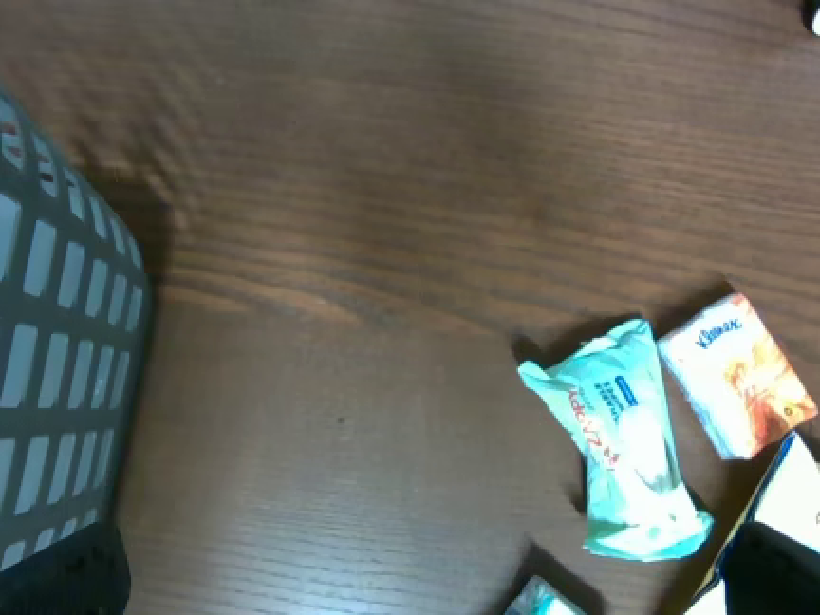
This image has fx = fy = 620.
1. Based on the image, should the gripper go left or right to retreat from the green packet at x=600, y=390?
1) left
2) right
1)
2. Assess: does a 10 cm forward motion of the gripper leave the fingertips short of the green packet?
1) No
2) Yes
2)
